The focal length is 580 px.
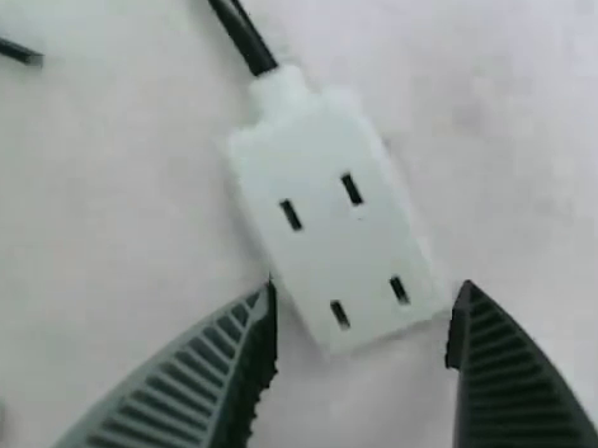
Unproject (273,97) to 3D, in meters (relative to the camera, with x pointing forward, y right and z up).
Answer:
(0.109, -0.005, 0.024)

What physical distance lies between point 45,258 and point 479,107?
0.315 feet

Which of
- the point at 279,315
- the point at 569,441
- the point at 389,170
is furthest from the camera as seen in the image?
the point at 279,315

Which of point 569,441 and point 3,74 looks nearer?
point 569,441

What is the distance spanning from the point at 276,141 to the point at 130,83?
0.032 m

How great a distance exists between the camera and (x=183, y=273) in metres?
0.126

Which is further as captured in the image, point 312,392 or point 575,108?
point 312,392

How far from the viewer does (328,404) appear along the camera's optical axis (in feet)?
0.439

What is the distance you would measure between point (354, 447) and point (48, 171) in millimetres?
92

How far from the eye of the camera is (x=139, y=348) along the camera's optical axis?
132 mm

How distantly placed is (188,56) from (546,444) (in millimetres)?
91

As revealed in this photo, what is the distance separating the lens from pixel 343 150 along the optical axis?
10.8 centimetres

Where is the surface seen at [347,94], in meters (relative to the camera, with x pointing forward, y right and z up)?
(0.106, 0.009, 0.024)

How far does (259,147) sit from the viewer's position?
10.8 centimetres

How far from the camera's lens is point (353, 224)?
0.112 m

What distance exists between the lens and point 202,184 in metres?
0.120

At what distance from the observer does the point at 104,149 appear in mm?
118

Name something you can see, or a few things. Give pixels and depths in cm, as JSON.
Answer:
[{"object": "white outlet socket", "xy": [328, 216], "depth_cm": 11.2}]
